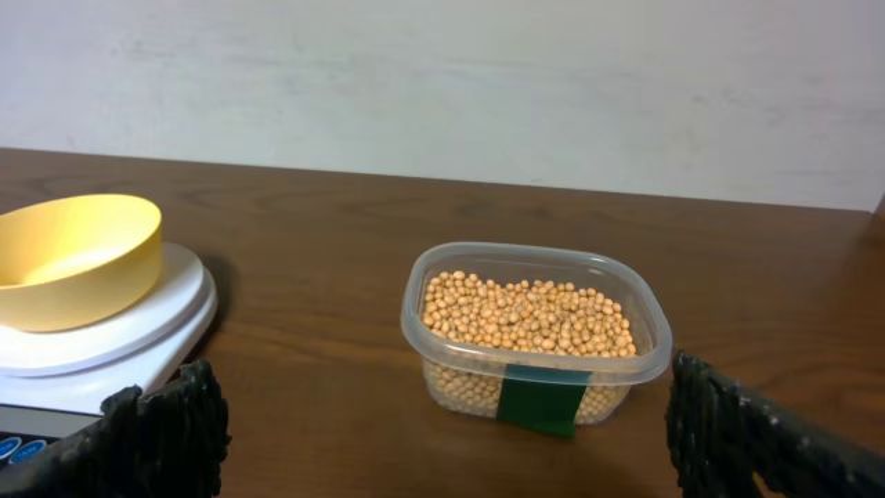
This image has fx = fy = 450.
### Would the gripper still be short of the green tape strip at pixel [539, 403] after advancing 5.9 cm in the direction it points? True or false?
True.

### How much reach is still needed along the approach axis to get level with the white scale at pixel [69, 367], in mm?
141 mm.

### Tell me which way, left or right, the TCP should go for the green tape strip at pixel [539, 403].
Right.

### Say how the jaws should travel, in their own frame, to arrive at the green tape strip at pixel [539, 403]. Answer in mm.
Right: 60 mm / down: 125 mm / forward: 133 mm.

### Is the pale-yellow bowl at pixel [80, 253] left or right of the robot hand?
Left.

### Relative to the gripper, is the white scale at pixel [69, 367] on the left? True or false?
True.

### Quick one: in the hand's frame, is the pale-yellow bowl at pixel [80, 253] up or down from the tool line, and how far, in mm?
Down: 76 mm.

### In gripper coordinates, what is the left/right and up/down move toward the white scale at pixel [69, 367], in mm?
Left: 224 mm / down: 107 mm.

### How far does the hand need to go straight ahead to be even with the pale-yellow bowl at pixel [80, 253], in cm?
23.5 cm.

